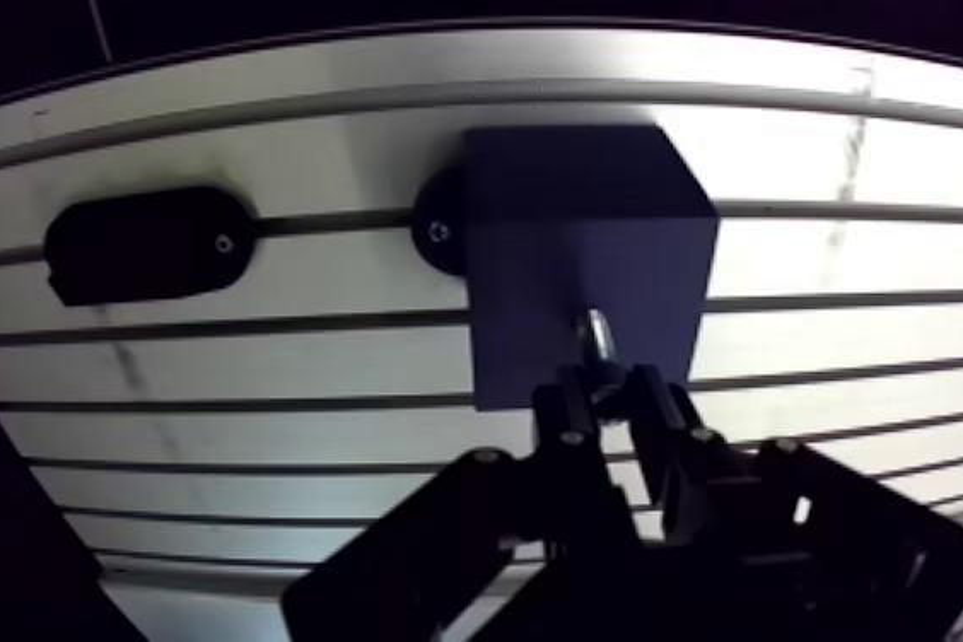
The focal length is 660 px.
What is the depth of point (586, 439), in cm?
13.6
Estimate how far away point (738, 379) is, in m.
0.322
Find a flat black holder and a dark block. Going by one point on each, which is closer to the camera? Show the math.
Flat black holder: pixel (147, 241), depth ≈ 24.3 cm
Dark block: pixel (583, 205), depth ≈ 18.9 cm
Depths: 18.9 < 24.3
Closer to the camera: dark block
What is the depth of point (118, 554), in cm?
41.0
